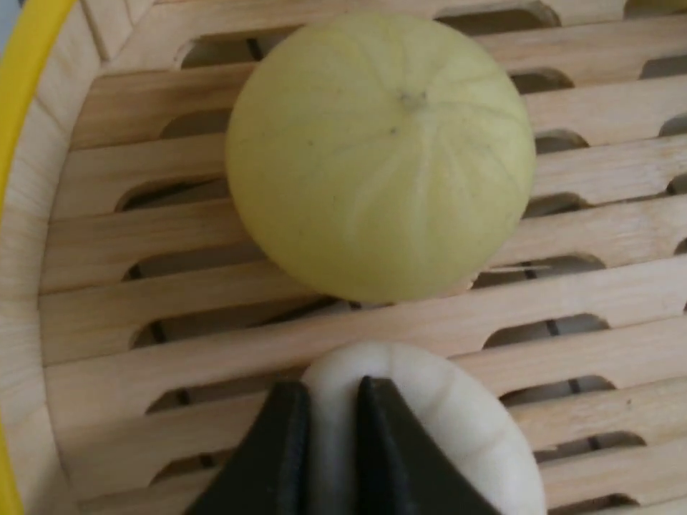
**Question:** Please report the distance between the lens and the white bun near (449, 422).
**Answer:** 11.2 cm

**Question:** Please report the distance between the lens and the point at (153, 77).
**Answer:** 12.4 cm

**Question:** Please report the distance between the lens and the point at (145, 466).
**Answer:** 11.6 cm

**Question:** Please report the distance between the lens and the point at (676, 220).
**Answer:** 14.7 cm

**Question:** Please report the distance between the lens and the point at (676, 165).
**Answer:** 14.9 cm

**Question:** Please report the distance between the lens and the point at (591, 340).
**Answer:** 13.9 cm

